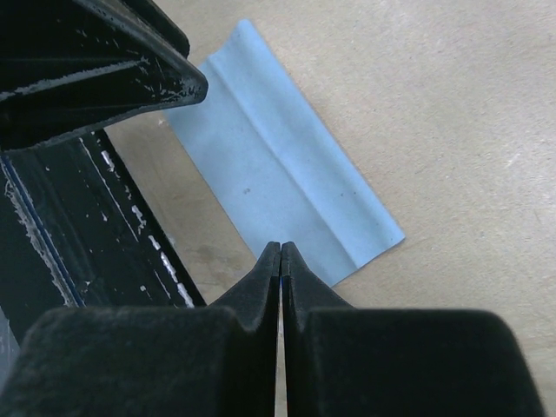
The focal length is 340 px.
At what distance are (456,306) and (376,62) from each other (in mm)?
122

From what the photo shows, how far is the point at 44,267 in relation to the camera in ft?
0.652

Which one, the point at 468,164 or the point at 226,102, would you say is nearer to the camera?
the point at 468,164

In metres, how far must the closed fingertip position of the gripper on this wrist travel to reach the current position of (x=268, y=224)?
0.029

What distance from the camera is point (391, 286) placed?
162mm

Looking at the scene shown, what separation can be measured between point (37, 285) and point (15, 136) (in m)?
0.123

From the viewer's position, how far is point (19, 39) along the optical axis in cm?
9.8

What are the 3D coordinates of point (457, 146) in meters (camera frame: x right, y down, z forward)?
(0.080, -0.031, 0.156)

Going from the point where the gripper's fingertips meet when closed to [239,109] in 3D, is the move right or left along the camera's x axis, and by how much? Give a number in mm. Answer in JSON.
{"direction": "left", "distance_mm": 22}

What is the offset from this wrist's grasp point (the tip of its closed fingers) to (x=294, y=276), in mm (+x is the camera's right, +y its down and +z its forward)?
(4, 3, -47)

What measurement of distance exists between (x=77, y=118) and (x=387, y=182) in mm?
134

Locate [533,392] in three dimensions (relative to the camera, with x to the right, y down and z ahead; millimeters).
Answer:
(22, 16, 30)

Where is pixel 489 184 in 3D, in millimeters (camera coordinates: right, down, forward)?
(93, -13, 153)

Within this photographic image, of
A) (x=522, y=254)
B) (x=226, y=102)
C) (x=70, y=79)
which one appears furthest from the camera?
(x=226, y=102)

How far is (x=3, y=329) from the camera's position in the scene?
205 millimetres

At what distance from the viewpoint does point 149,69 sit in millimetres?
125

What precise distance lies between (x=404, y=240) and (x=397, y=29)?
0.101 m

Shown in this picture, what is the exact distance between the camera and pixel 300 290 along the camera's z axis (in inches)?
3.58

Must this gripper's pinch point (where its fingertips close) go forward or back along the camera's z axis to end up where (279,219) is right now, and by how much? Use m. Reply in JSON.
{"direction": "forward", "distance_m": 0.025}

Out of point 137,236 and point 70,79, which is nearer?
point 70,79

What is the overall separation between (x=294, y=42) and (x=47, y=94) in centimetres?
11.5

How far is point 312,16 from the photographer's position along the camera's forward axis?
0.173 meters

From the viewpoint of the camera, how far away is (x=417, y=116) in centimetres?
16.0

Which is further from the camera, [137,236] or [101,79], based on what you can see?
[137,236]

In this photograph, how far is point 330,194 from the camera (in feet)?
0.553

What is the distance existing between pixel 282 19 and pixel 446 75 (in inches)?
3.41

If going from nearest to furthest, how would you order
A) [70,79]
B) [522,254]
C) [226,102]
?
[70,79], [522,254], [226,102]
